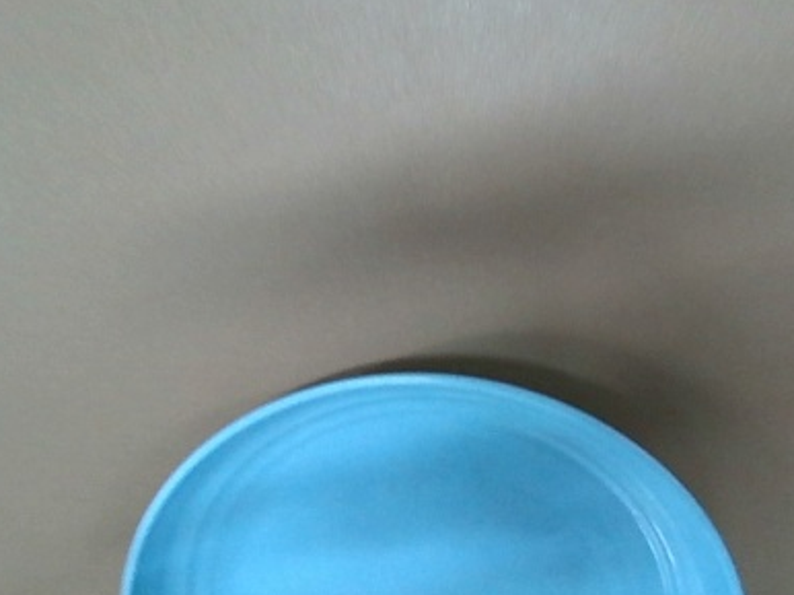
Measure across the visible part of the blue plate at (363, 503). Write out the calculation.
True size ≈ 18.4 cm
Edge pixels: (126, 573), (735, 573)
Size in the image = 735 - 126 = 609 px
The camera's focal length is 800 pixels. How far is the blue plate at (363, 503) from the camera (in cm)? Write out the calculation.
Distance from the camera = focal length * true size / size in the image = 800 * 18.4 / 609 = 24.2 cm
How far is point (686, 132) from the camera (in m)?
0.21
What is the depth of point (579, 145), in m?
0.22
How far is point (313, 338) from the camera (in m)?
0.24
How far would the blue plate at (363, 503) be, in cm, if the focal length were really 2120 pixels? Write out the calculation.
Distance from the camera = focal length * true size / size in the image = 2120 * 18.4 / 609 = 64.1 cm
